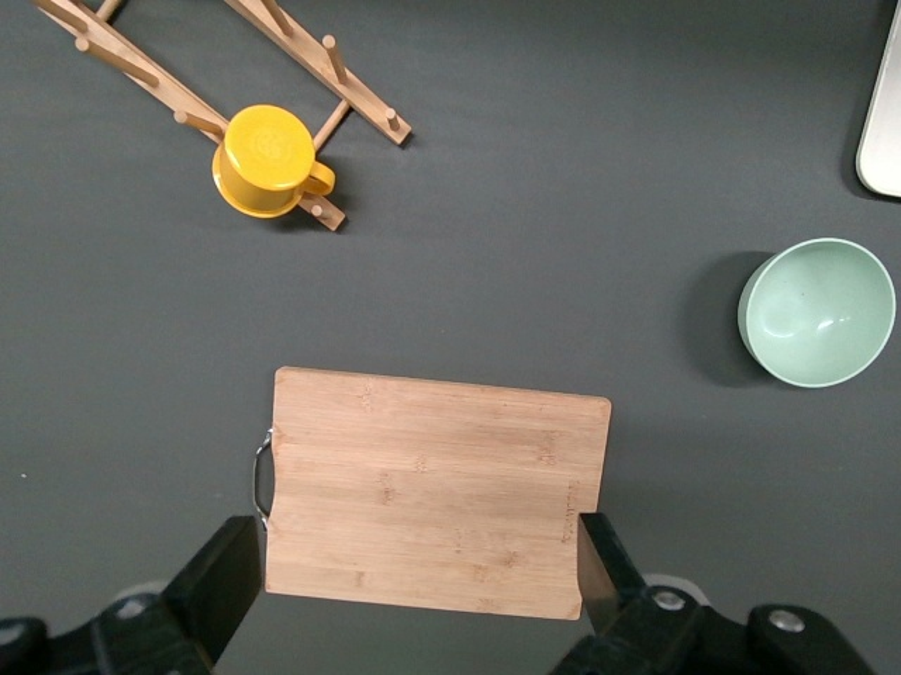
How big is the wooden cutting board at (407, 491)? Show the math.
True size ≈ 32.0 cm
Opposite edges: (276, 479), (594, 510)
Size in pixels = √((594 − 276)² + (510 − 479)²) = 320 px
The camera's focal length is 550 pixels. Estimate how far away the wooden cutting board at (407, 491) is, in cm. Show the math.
Depth = focal length × true size / size in pixels = 550 × 32.0 / 320 = 55.0 cm
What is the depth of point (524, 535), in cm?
55.0
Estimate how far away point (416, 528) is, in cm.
55.2
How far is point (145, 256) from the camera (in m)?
0.524
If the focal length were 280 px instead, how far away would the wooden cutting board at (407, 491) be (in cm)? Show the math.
Depth = focal length × true size / size in pixels = 280 × 32.0 / 320 = 28.0 cm
